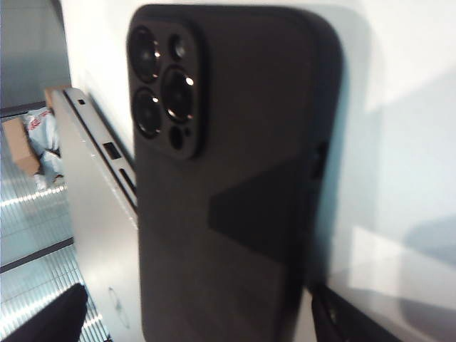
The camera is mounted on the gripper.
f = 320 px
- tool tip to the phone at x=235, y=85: 2.4 inches
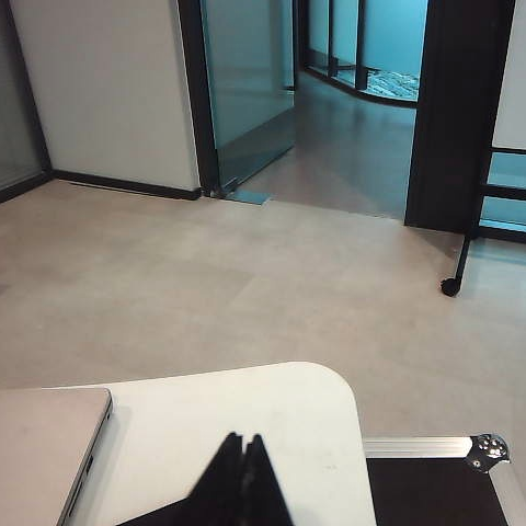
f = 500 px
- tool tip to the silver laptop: 13.2 inches
